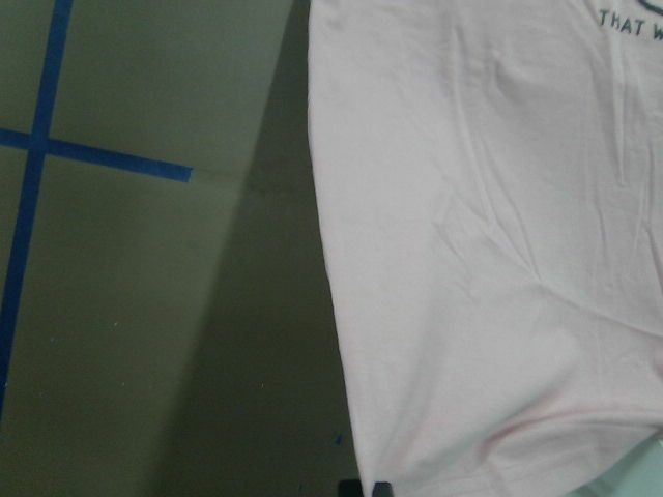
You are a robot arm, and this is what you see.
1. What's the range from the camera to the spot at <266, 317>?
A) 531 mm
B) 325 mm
B
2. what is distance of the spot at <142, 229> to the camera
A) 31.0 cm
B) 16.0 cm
A
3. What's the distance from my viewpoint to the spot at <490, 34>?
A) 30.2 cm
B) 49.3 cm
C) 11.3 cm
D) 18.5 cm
A
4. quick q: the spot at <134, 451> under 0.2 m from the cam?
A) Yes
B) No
B
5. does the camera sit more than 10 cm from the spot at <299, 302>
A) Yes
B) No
A
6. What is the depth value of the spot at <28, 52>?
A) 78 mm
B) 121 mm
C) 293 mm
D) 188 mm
C
